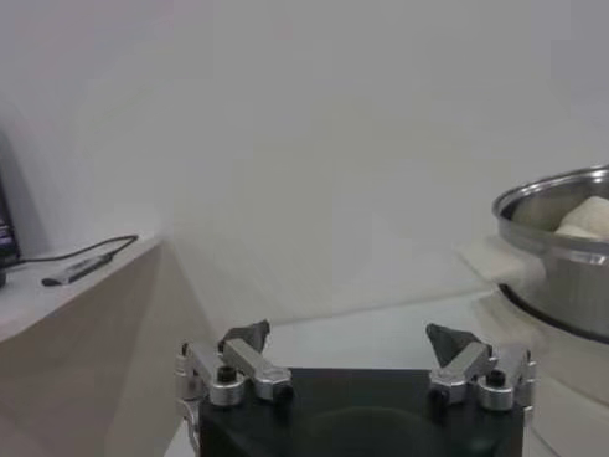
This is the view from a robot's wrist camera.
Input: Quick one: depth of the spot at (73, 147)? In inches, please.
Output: 27.7
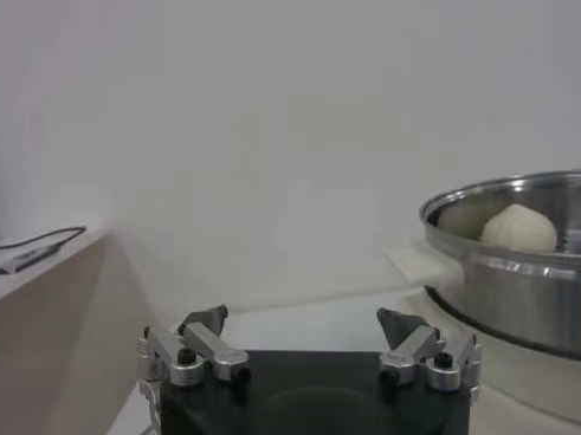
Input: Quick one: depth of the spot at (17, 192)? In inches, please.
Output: 27.1
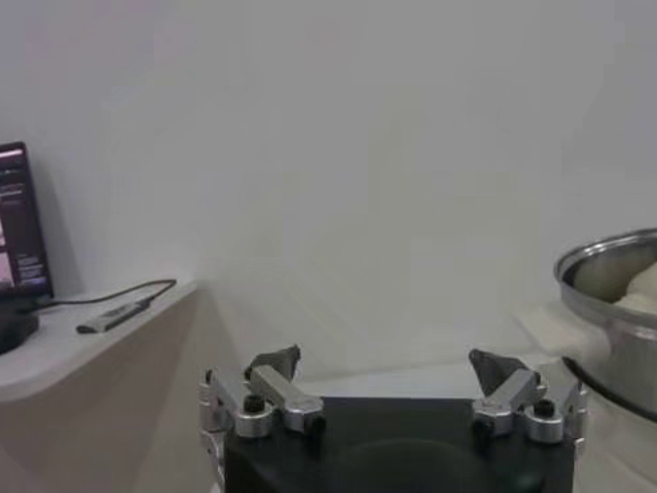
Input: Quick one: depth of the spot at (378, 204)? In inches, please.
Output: 26.5
